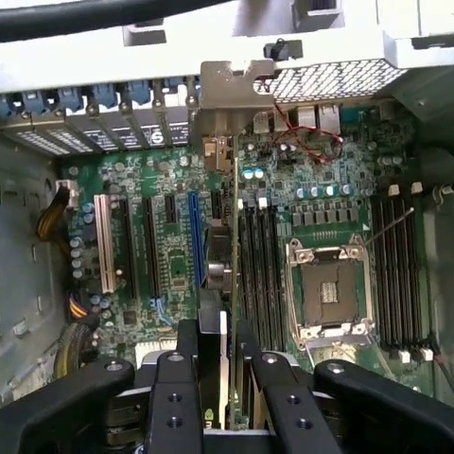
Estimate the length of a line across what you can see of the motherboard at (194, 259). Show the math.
Physical span ≈ 31.7 cm
Edge pixels: (72, 266), (422, 248)
Span in the image = sqrt((422 - 72)^2 + (266 - 248)^2) = 350 px
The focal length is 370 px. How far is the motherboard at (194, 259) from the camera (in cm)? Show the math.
Distance = focal length * physical span / span in the image = 370 * 31.7 / 350 = 33.5 cm
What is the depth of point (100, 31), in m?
0.352
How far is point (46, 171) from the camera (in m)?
0.319
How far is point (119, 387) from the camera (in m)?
0.097
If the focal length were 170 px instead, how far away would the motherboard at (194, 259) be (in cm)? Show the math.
Distance = focal length * physical span / span in the image = 170 * 31.7 / 350 = 15.4 cm
